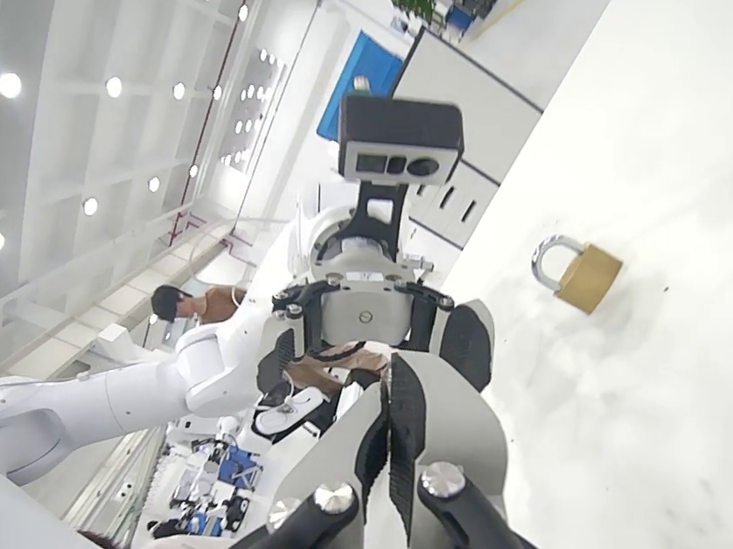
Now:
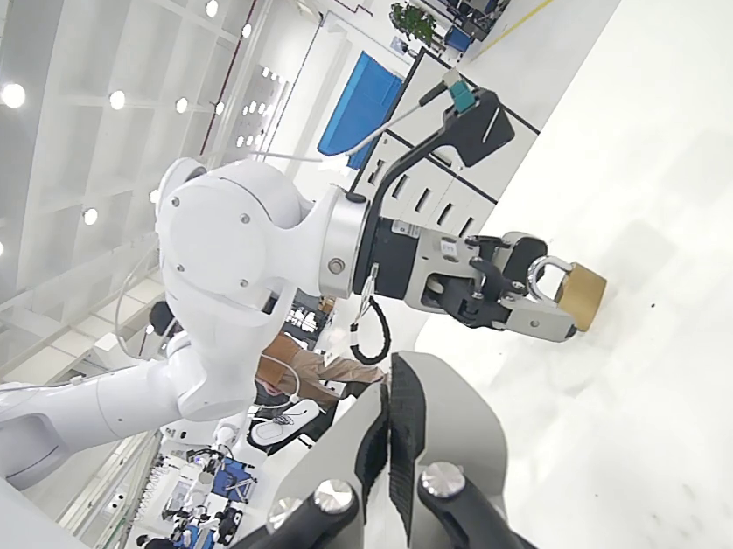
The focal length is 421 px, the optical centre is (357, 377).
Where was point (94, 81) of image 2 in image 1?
[90, 68]
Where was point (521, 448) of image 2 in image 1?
[530, 440]
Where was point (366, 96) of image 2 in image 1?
[365, 77]
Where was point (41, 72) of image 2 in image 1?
[36, 61]
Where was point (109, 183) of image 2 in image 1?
[108, 172]
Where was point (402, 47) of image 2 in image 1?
[402, 26]
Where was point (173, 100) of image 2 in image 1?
[170, 85]
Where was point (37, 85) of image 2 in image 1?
[33, 73]
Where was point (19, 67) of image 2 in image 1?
[14, 56]
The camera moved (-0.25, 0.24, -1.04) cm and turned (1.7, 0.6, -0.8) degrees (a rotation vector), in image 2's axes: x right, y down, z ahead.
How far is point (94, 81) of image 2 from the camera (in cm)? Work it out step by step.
Match in image 1: (90, 68)
Lens distortion: too large to triangulate
Depth ≈ 369.5 cm
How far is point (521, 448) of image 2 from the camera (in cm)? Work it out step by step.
Match in image 1: (530, 440)
Lens distortion: small
With the camera's turn undone = (530, 440) rotated by (-1.7, -0.6, 0.8) degrees = (525, 455)
Parallax in y = 455 − 448 = 7 px, too small to triangulate
Depth ≈ 32.4 cm
